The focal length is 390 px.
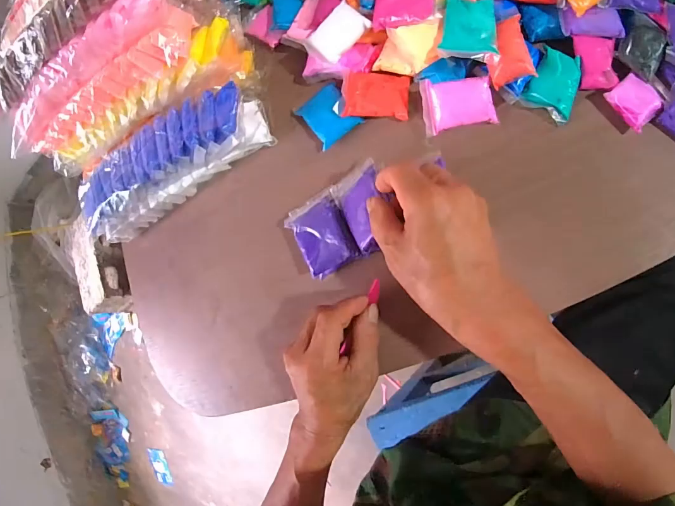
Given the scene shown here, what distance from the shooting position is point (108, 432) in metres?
1.475

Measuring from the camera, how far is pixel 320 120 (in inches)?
14.89

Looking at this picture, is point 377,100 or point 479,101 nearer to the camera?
point 479,101

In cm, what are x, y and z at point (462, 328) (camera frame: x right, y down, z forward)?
(8.2, 5.0, 24.2)

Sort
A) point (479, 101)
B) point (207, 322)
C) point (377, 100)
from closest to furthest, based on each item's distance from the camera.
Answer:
point (479, 101)
point (377, 100)
point (207, 322)

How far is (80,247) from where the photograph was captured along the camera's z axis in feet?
4.302

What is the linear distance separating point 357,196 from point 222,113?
16.3 cm

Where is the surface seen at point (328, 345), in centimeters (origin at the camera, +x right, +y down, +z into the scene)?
(-0.8, 7.5, 31.1)

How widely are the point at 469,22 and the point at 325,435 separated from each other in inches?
15.48

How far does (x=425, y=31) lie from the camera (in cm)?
30.3

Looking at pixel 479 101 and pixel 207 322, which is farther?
pixel 207 322

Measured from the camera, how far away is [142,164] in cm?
38.2

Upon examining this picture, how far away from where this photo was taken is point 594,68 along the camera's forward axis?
0.889 ft

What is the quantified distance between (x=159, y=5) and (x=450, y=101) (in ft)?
0.952

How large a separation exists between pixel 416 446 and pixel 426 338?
0.139 meters

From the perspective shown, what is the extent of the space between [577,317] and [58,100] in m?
0.577

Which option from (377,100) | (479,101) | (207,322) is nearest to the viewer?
(479,101)

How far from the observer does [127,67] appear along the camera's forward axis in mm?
315

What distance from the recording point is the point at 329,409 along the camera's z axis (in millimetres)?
320

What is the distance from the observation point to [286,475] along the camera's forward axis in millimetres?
342

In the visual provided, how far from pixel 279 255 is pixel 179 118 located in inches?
7.26

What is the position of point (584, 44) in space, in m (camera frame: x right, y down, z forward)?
(0.226, -0.197, 0.269)
